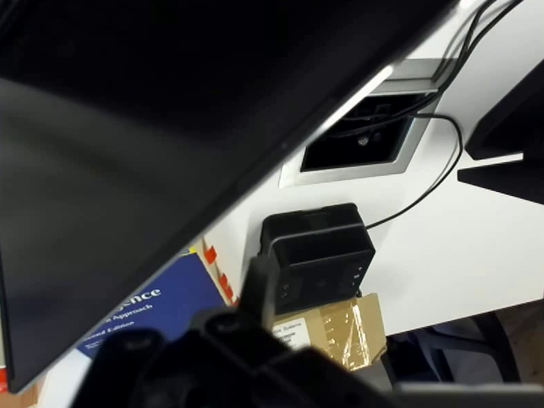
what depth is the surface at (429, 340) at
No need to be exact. About 156 cm
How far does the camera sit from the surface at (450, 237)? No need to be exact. About 72 cm
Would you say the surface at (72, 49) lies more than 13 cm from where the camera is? Yes
